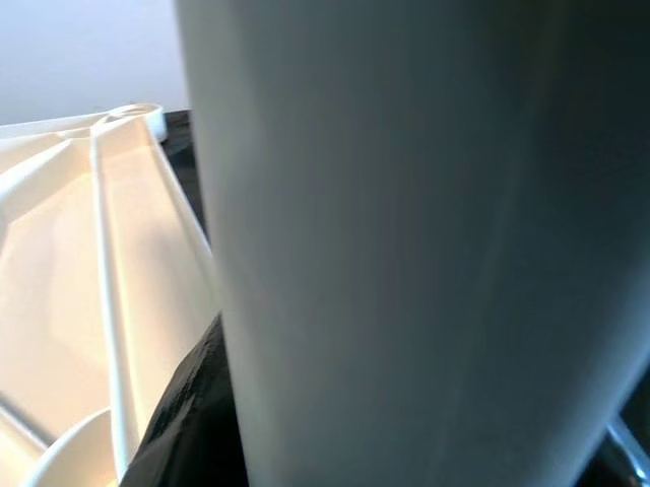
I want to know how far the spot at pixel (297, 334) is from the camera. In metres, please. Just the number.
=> 0.062
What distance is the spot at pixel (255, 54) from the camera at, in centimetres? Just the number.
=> 8.9
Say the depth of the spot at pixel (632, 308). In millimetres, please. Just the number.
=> 65
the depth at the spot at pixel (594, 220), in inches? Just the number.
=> 2.0
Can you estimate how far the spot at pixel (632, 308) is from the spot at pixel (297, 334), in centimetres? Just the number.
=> 5.4
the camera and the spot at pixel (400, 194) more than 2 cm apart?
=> yes
